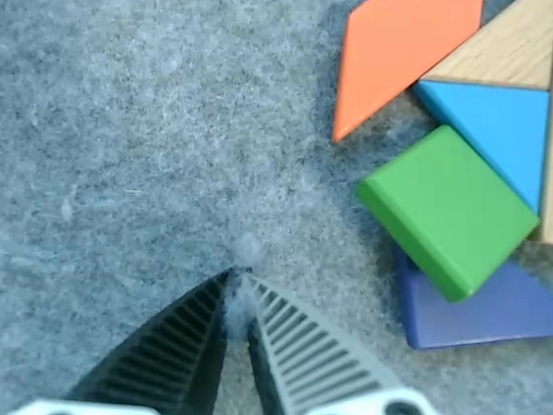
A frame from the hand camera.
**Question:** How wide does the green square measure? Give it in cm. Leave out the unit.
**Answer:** 3.6

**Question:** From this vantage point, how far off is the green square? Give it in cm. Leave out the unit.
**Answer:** 11.1

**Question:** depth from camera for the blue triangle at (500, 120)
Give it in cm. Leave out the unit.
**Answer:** 12.0

